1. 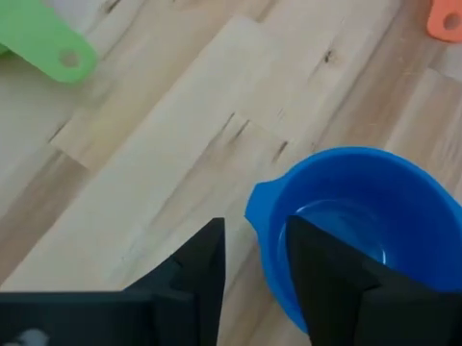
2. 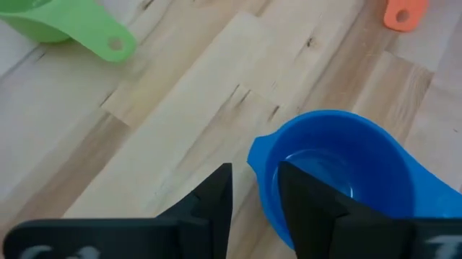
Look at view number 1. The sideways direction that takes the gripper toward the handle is right.
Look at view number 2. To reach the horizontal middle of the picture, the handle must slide left.
